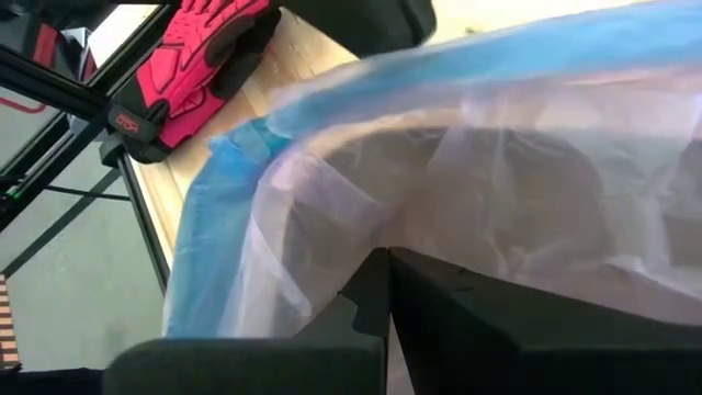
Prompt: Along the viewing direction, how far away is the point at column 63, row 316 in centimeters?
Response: The z-distance from the camera to the point at column 63, row 316 is 163 cm.

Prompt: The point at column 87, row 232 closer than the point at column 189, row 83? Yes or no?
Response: no

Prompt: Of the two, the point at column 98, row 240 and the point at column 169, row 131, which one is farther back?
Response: Between the point at column 98, row 240 and the point at column 169, row 131, the one lying at greater depth is the point at column 98, row 240.

